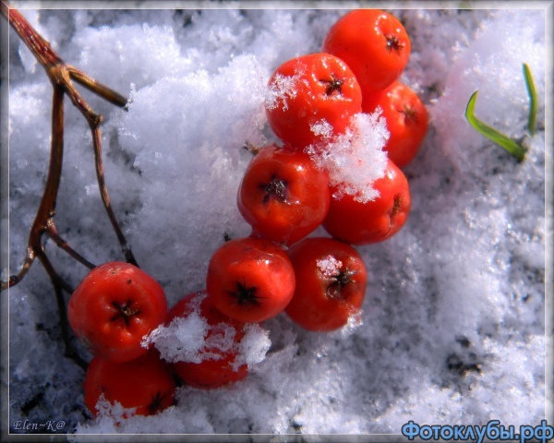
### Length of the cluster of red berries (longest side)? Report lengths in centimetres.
4.6 centimetres.

